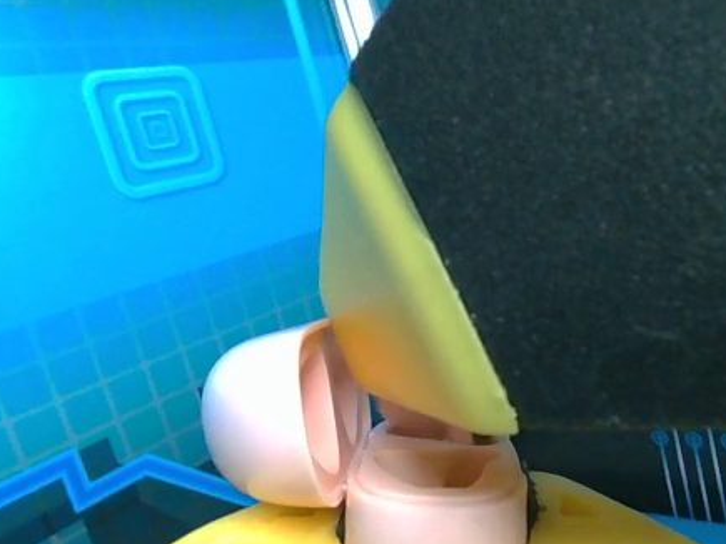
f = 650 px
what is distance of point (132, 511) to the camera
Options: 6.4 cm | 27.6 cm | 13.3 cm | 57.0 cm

57.0 cm

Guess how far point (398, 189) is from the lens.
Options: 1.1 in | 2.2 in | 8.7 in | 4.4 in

2.2 in

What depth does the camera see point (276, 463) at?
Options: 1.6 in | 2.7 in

2.7 in

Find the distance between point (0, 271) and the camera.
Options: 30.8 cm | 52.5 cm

52.5 cm

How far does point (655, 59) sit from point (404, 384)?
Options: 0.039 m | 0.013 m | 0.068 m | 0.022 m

0.039 m

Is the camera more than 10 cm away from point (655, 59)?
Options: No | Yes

No

